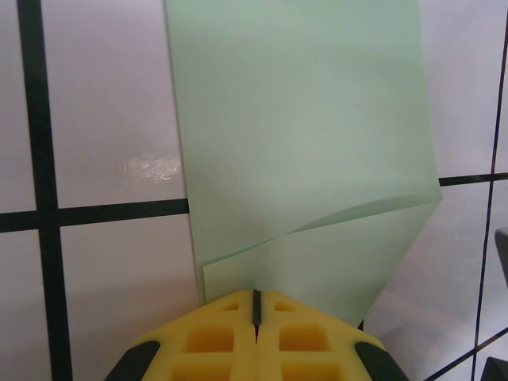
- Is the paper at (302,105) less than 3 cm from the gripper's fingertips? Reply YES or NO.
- NO
